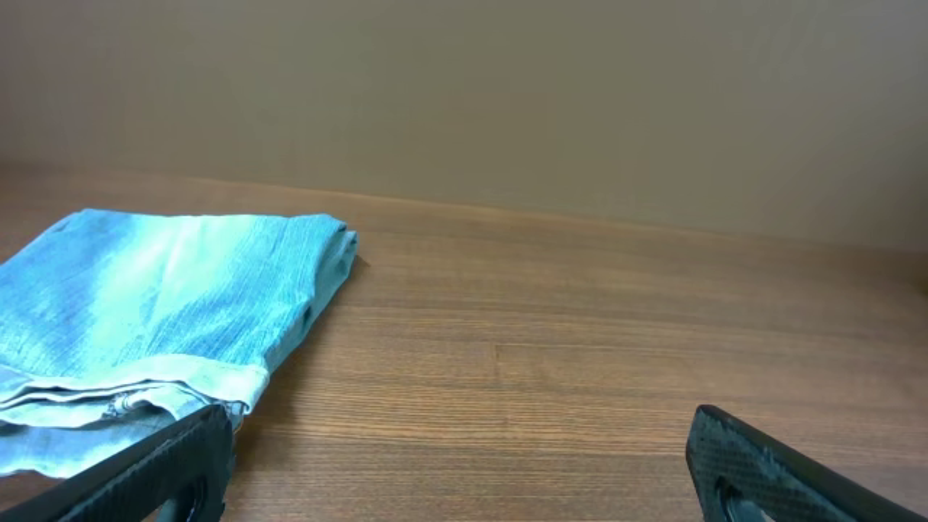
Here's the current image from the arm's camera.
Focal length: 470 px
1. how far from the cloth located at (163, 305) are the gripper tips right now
I estimate 0.319m.
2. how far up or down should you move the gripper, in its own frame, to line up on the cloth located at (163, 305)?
Shift 0.101m down.
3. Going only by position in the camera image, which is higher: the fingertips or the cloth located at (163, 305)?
The cloth located at (163, 305) is higher in the camera image.
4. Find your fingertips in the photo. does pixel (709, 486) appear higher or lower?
In the photo, pixel (709, 486) appears lower than the fingertips.
